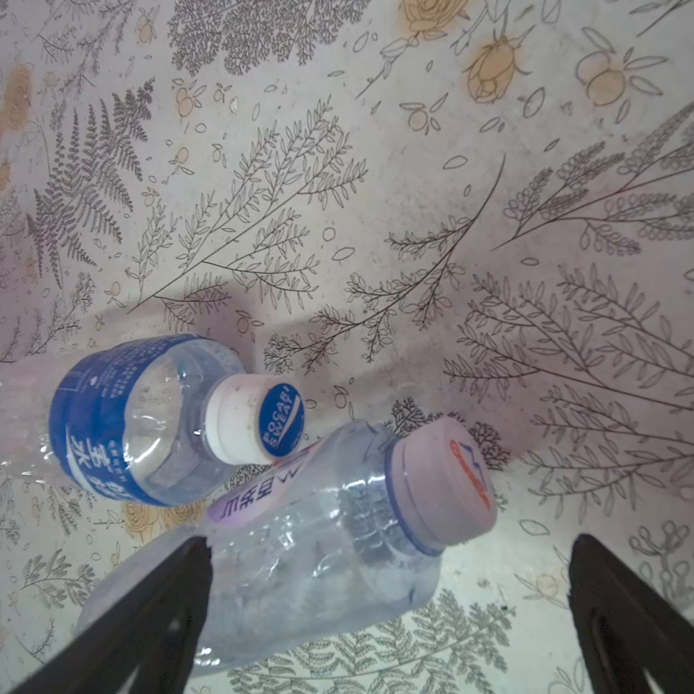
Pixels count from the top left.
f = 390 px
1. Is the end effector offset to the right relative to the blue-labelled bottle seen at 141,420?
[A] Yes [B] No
[A]
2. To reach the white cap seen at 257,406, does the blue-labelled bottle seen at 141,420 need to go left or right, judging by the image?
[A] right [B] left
[A]
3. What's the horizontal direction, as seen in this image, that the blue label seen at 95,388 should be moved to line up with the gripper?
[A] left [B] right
[B]
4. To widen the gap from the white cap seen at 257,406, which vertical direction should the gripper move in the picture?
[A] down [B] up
[A]
